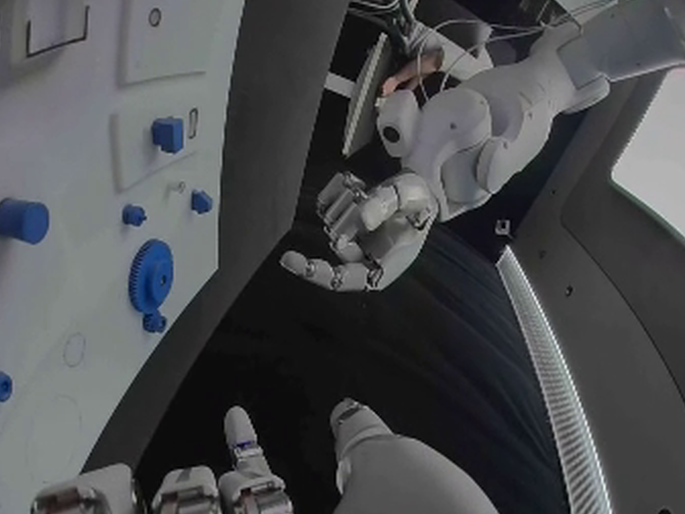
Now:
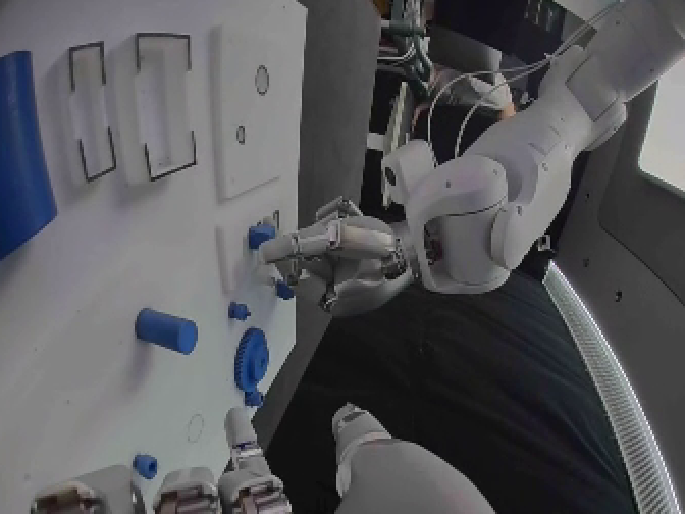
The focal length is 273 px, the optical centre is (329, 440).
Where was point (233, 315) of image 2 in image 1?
[127, 219]
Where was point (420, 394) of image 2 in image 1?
[359, 349]
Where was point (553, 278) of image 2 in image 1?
[507, 263]
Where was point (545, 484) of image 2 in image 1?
[478, 455]
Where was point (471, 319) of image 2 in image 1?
[420, 284]
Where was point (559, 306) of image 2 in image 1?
[510, 290]
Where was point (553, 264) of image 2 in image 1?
[509, 249]
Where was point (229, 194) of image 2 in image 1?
[131, 78]
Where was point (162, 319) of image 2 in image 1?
[13, 206]
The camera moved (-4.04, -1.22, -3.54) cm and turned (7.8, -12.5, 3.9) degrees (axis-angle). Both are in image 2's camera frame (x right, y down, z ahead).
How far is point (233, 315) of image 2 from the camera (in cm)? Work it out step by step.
Match in image 1: (127, 219)
Lens distortion: too large to triangulate
Depth by eye ≈ 24.6 cm
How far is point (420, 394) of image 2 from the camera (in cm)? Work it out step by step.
Match in image 1: (359, 349)
Lens distortion: too large to triangulate
Depth by eye ≈ 108.0 cm
